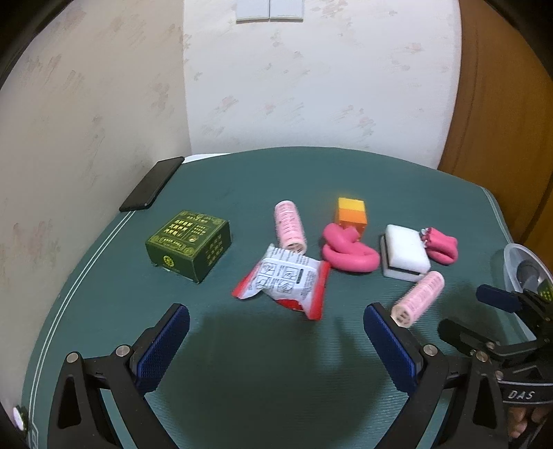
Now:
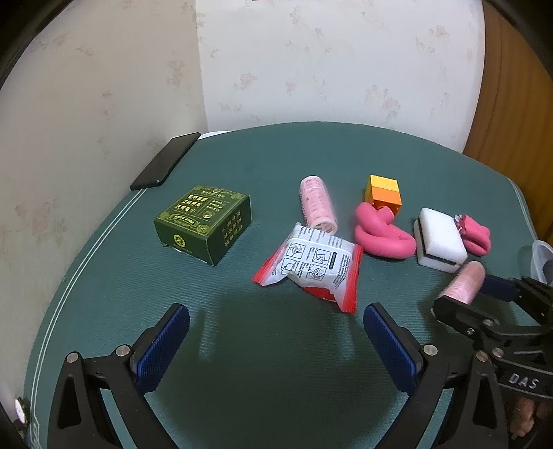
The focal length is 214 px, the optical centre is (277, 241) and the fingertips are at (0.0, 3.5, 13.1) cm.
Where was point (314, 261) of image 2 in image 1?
[284, 277]
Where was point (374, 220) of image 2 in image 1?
[340, 239]
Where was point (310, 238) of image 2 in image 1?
[281, 257]
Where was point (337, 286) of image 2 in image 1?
[304, 298]
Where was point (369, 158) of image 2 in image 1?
[340, 181]
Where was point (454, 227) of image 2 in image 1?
[418, 240]
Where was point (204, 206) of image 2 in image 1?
[189, 230]
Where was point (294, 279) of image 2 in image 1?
[268, 293]
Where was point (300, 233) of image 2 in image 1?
[272, 254]
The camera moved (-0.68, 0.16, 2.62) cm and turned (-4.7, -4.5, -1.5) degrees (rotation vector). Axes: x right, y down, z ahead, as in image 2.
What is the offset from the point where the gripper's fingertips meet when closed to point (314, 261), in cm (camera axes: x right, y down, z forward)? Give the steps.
In image 1: (284, 277)
Lens distortion: small
Corrected for the turn = (284, 277) rotated by (4.7, 4.5, 1.5) degrees = (300, 260)
Parallax in x = 300 - 314 = -14 px
Pixels from centre = 300 - 277 = 23 px
Depth = (focal length · move right - pixels from centre · move ahead) / parallax = (214 · (-0.68) - 23 · 2.62) / (-14) = (-145.52 - 60.26) / (-14) = -205.78 / (-14) = 14.7 cm
Right of the camera = (x - centre x) · depth / focal length = (314 - 277) · 14.7 / 214 = 2.5 cm
Down from the camera = (y - centre y) · depth / focal length = (261 - 241) · 14.7 / 214 = 1.4 cm
From the fingertips = (right, down, depth) - fingertips = (2.5, 1.4, 14.7) - (0.0, 3.5, 13.1) = (2.5, -2.1, 1.6) cm
Would the fingertips close on that exact spot? no
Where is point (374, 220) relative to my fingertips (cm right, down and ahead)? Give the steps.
In image 1: (340, 239)
Lens distortion: too large to triangulate
Depth ≈ 16.9 cm
Right of the camera ≈ 8.3 cm
Down from the camera ≈ -1.8 cm
From the fingertips = (right, down, depth) - fingertips = (8.3, -1.8, 16.9) - (0.0, 3.5, 13.1) = (8.3, -5.3, 3.8) cm
Would the fingertips close on that exact spot? no
